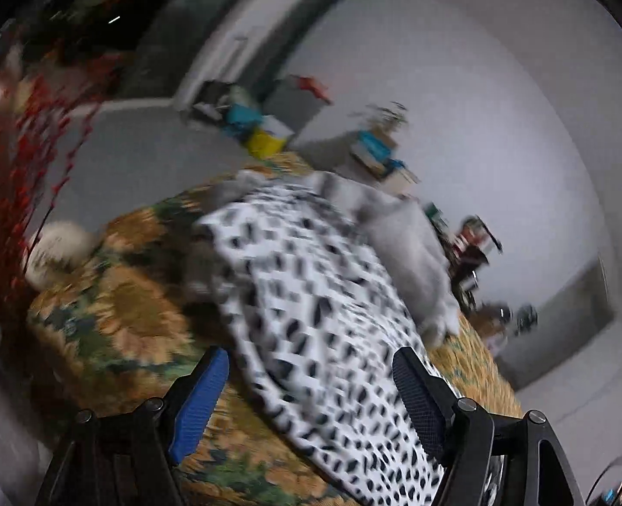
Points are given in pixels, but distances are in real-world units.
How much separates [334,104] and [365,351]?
8.764 ft

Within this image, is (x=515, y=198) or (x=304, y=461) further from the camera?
(x=515, y=198)

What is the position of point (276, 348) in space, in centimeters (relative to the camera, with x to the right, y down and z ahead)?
(-2.3, 6.4, 17.0)

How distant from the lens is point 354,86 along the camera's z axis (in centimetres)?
221.7

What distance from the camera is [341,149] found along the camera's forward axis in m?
2.538

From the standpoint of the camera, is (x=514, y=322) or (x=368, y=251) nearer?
(x=368, y=251)

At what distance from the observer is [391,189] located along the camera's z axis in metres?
2.251

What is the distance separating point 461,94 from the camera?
1916 mm

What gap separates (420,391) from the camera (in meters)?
0.080

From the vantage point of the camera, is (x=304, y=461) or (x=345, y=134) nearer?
(x=304, y=461)

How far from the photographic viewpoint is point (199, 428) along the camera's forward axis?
0.226 feet

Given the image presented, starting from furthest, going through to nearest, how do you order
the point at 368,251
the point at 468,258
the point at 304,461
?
1. the point at 468,258
2. the point at 368,251
3. the point at 304,461

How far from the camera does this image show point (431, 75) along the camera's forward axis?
193.2cm

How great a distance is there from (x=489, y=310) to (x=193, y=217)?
345.9 cm

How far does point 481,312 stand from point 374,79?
2.904 meters

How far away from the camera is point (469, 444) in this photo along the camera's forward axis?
4.7 cm

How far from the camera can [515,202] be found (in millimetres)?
2169

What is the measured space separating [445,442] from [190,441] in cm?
7.8

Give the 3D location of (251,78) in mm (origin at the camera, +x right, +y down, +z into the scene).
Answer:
(-588, -1770, 2214)

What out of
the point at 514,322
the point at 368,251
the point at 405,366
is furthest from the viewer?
the point at 514,322

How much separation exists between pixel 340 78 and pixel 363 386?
275.2 centimetres

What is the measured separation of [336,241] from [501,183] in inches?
110.38

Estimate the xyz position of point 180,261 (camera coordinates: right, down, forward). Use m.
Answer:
(-0.117, 0.006, 0.219)
